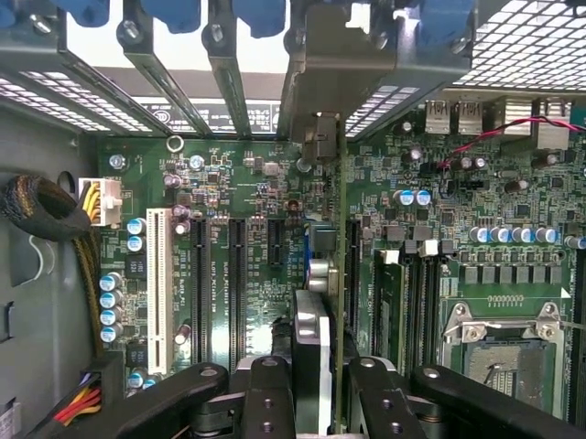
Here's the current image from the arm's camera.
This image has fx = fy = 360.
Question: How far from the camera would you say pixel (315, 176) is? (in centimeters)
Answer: 20.0 centimeters

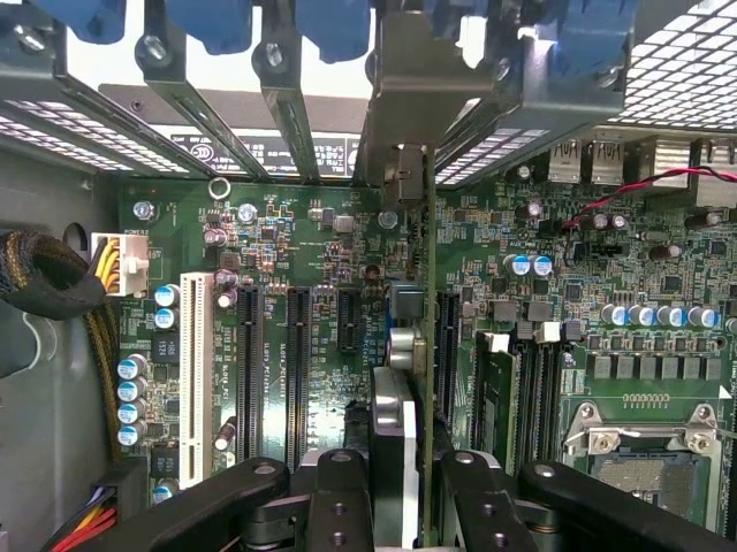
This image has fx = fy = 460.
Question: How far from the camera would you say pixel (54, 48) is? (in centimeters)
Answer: 7.7 centimeters

